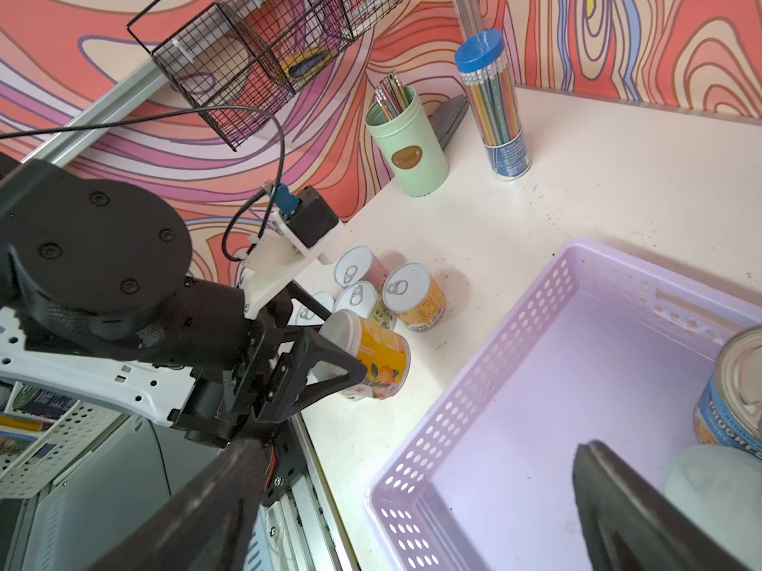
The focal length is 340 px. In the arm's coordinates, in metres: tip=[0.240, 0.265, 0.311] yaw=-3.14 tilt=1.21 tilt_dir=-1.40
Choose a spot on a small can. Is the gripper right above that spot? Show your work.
Small can: at (739, 511)
Where the gripper would land: (551, 545)
Offset right in the picture ~ 0.126 m
Offset up in the picture ~ 0.010 m
Picture right, in the arm's axes = (cos(yaw), sin(yaw)) = (cos(-3.14), sin(-3.14)) = (-1.000, -0.002)
Picture up, in the arm's axes = (-sin(yaw), cos(yaw)) = (0.002, -1.000)
Move = offset right * picture right + offset up * picture up = 0.126 * (-1.000, -0.002) + 0.010 * (0.002, -1.000) = (-0.126, -0.010) m
Goal = tip + move = (0.240, 0.265) + (-0.126, -0.010) = (0.114, 0.255) m
Length of the move = sqrt((-0.126)**2 + (-0.010)**2) = 0.126 m
Lined up (within 0.02 m)? 0.126 >= 0.02, so no
